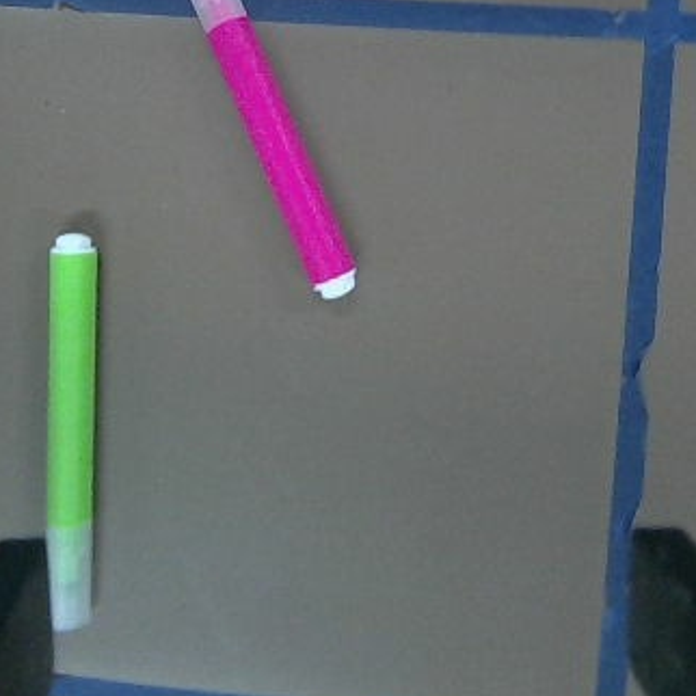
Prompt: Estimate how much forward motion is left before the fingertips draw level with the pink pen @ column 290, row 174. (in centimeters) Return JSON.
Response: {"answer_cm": 18.1}

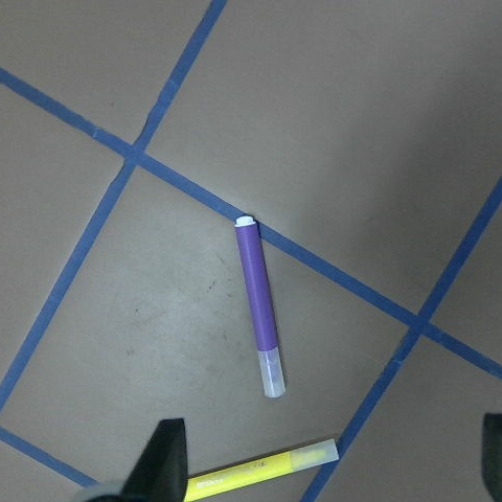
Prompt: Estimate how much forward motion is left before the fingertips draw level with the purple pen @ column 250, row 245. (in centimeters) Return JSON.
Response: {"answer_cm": 19.0}

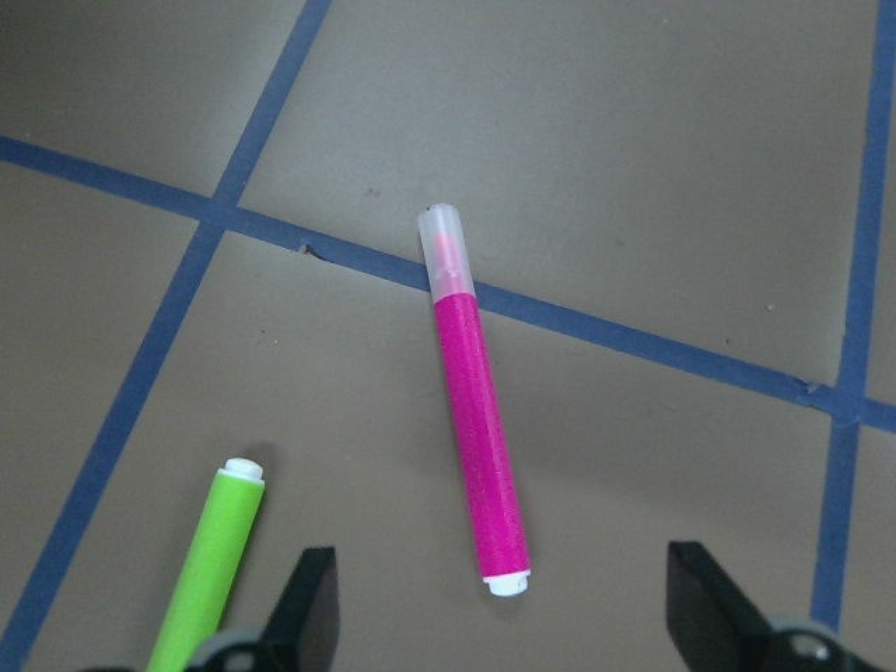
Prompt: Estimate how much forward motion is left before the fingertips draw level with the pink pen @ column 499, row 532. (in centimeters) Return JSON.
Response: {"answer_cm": 4.4}

